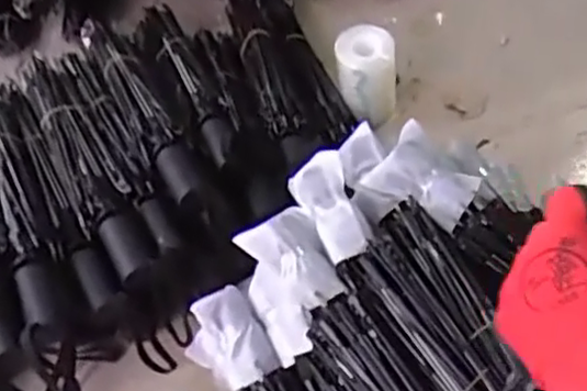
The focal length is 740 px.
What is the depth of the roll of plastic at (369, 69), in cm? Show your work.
Endpoints: (368, 24), (374, 128)
True span ~ 11.1 cm
Span in the image = sqrt((374 - 368)**2 + (128 - 24)**2) = 104 px
Depth = focal length * true span / span in the image = 740 * 11.1 / 104 = 79.0 cm
